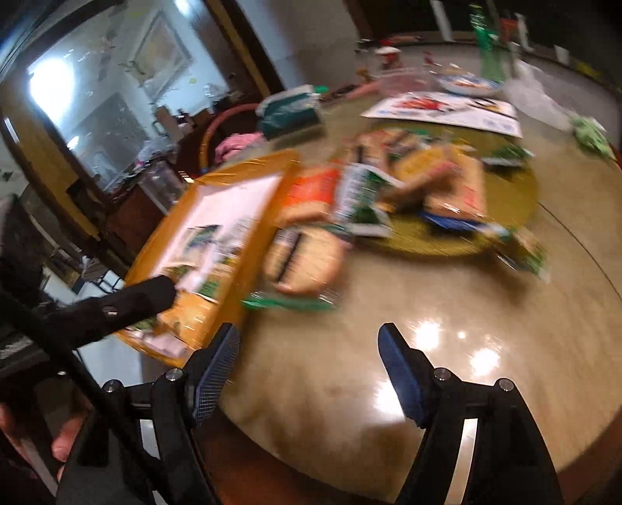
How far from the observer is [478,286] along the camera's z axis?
0.175 metres

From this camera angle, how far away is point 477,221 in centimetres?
16.6

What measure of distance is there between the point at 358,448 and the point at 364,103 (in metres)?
0.692

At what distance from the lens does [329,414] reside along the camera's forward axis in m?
0.163

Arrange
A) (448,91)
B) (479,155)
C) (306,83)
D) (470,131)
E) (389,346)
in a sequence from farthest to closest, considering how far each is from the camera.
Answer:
(306,83), (448,91), (470,131), (479,155), (389,346)

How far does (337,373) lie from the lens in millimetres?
183

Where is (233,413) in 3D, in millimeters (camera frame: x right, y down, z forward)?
(-72, 143, 188)

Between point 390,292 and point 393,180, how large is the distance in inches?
4.31

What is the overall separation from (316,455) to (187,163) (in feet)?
4.511

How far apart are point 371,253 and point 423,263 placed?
57mm

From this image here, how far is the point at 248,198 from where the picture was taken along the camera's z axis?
0.346m

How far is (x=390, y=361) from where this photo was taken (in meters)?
0.091

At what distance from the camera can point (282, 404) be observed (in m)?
0.181

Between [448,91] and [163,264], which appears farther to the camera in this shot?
[448,91]

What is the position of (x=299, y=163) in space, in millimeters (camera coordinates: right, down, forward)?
(-12, -138, 312)

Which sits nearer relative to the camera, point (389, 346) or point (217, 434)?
point (389, 346)

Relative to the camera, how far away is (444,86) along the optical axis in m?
0.387

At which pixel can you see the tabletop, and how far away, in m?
[447, 311], 0.176 m
